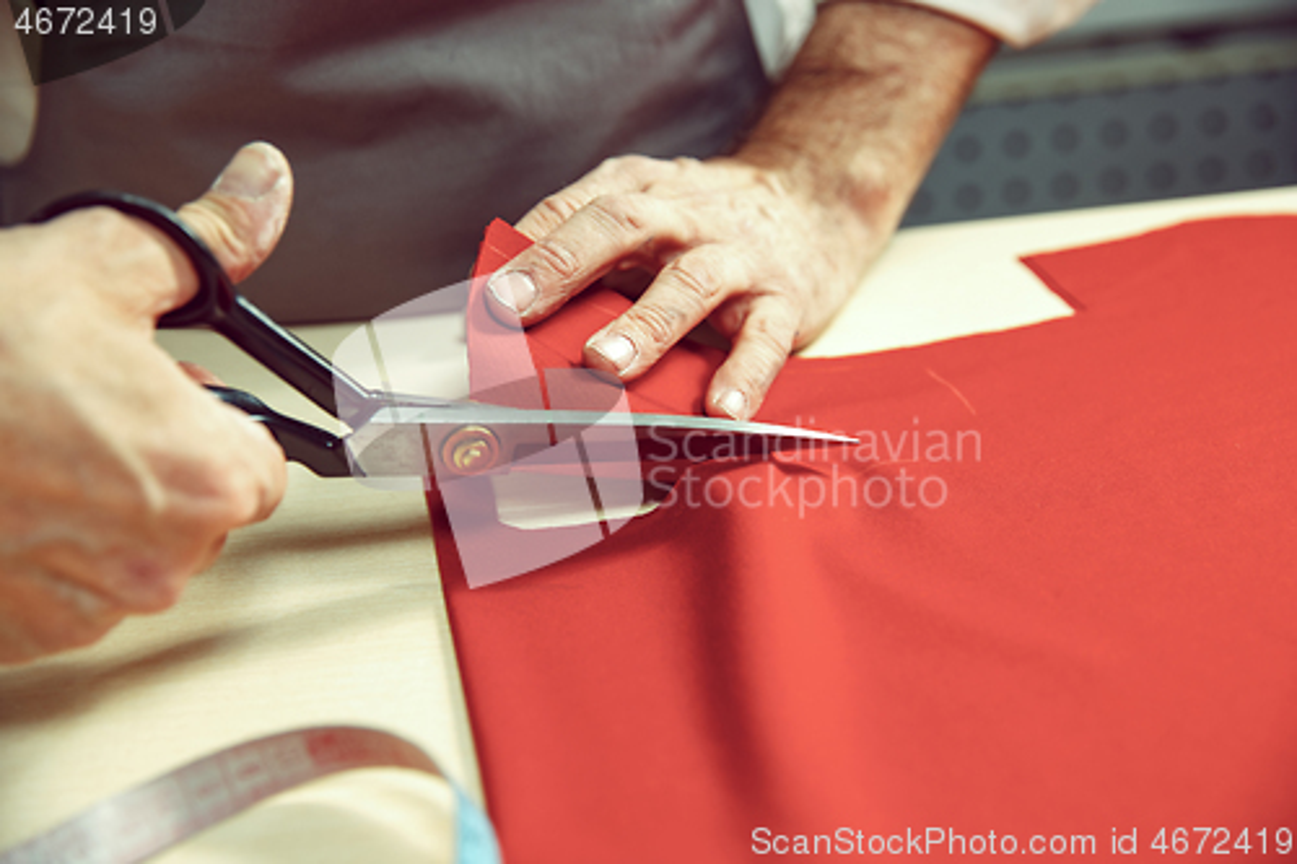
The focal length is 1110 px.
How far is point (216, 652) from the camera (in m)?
0.299
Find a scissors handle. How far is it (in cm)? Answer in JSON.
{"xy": [234, 310], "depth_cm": 28.2}
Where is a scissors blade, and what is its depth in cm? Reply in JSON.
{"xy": [540, 432], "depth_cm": 32.2}
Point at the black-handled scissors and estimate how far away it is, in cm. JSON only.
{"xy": [382, 411], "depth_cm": 31.1}
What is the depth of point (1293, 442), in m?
0.332
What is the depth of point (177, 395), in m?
0.251
